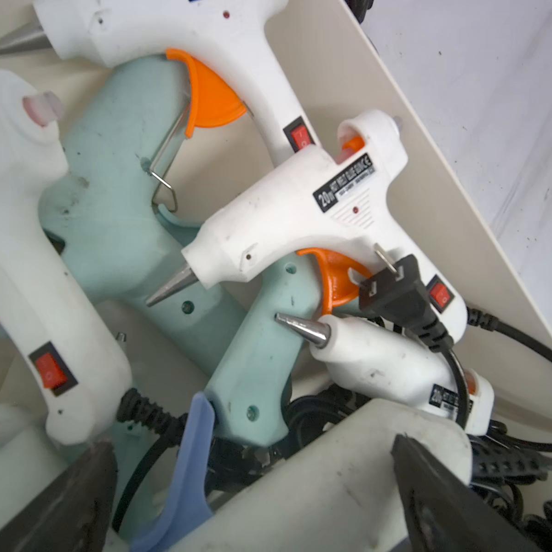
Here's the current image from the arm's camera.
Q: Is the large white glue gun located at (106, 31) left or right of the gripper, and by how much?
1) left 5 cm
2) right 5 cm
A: 1) left 5 cm
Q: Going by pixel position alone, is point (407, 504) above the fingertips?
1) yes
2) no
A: 2) no
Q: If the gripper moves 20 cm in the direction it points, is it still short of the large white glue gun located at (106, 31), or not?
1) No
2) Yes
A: 1) No
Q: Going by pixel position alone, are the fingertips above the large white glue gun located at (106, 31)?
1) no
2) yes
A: 1) no
